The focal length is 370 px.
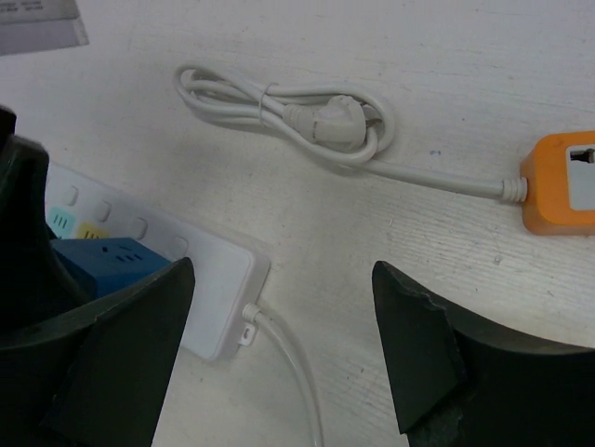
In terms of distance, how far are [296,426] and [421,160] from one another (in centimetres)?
19.4

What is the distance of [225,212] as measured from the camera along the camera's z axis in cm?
28.6

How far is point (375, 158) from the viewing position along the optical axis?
251mm

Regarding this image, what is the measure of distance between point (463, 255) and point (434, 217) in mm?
29

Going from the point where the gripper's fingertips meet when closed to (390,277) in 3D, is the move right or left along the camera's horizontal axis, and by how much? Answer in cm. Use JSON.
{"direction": "right", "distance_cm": 3.8}

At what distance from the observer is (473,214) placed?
0.223 metres

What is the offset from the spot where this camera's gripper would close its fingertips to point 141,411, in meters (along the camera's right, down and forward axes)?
(-0.038, 0.035, -0.048)

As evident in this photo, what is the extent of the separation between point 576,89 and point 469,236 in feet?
0.349

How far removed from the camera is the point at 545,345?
6.9 cm

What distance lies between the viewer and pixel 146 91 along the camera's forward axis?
0.339 m

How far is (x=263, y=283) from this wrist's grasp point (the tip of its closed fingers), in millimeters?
119

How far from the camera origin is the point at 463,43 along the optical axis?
24.3 cm

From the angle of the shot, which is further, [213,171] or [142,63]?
[142,63]

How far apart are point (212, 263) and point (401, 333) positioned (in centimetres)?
16.5

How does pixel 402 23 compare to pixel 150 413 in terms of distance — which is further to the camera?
pixel 402 23

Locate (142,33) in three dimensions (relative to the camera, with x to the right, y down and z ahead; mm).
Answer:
(-153, -191, 354)

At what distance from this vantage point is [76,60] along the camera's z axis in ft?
1.260

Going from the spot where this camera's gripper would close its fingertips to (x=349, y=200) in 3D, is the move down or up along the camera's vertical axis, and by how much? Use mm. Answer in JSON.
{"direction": "up", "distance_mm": 36}

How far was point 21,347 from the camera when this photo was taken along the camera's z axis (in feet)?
0.193

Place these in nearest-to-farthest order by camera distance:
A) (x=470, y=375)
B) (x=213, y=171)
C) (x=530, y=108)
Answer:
(x=470, y=375) → (x=530, y=108) → (x=213, y=171)

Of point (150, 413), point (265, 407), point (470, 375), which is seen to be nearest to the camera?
point (470, 375)

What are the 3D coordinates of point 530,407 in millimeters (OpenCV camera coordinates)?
(35, 27, 55)

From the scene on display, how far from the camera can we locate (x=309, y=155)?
0.883ft

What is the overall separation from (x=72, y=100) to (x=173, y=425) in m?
0.331

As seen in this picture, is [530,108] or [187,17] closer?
[530,108]

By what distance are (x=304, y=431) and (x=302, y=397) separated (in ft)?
0.070

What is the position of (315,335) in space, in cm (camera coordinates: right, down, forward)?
(1.2, 7.2, 24.5)
